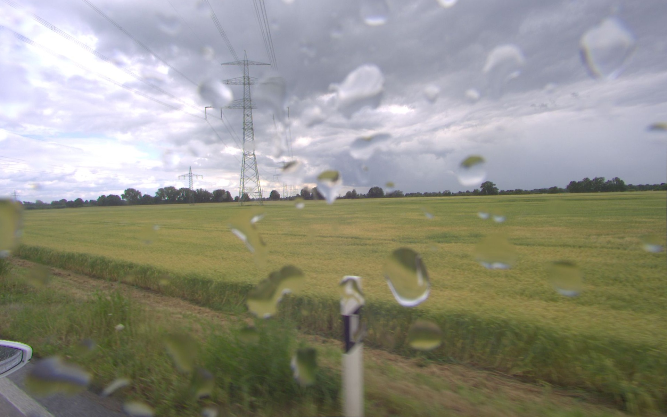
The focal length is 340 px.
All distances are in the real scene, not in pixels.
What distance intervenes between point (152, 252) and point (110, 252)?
163 cm

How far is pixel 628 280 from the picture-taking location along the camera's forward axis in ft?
28.4

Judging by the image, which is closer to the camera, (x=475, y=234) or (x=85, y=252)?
(x=85, y=252)

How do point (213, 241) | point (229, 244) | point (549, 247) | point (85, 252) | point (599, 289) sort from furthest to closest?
point (213, 241) → point (229, 244) → point (549, 247) → point (85, 252) → point (599, 289)

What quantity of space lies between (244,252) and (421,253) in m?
7.45

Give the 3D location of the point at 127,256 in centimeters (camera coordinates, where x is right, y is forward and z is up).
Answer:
(-814, 1342, -157)

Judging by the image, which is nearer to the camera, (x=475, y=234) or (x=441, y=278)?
(x=441, y=278)

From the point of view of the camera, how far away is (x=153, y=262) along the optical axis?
38.4 ft

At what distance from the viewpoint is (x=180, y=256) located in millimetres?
13700

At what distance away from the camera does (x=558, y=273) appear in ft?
32.0

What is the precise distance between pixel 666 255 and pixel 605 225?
15.3 m

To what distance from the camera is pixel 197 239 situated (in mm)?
20547

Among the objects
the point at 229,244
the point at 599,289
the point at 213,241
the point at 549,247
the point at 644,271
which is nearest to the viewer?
the point at 599,289

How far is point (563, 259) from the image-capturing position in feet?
39.9

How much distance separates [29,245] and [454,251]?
21463mm

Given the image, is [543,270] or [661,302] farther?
[543,270]

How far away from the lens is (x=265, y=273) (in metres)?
9.91

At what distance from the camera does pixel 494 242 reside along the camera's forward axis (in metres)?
16.9

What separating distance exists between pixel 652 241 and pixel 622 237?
95.1 inches

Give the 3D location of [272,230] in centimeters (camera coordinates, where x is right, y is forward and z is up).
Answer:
(-489, 2736, -122)

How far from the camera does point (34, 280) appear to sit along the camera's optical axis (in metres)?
8.72

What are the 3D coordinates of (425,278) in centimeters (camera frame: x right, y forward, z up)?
(248, 923, -165)

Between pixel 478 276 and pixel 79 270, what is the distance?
14.6 meters
